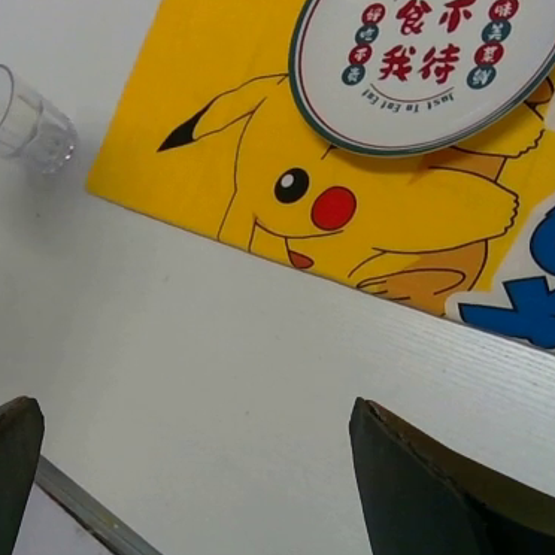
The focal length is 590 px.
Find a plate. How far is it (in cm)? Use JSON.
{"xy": [403, 66], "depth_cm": 42.6}
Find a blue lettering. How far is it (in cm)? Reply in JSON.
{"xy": [539, 317], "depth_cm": 35.2}
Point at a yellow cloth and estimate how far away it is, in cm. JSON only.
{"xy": [208, 133], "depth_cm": 51.7}
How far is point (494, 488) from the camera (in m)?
0.089
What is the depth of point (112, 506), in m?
0.506
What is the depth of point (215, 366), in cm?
47.4
